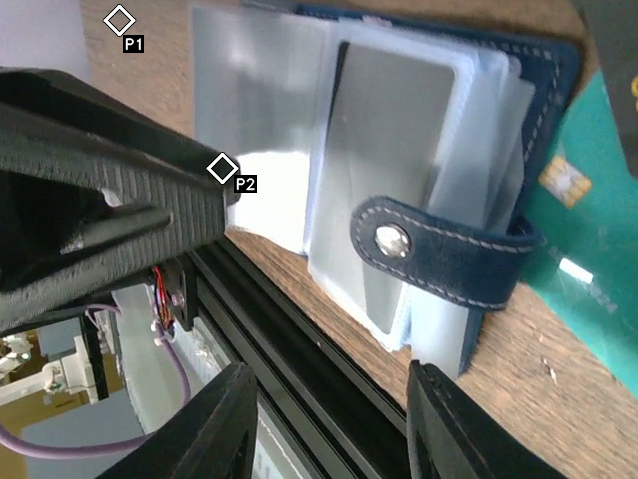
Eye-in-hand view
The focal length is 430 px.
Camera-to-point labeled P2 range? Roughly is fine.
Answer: 6 in
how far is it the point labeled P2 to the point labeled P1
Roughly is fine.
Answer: 13 in
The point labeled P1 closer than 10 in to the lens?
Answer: no
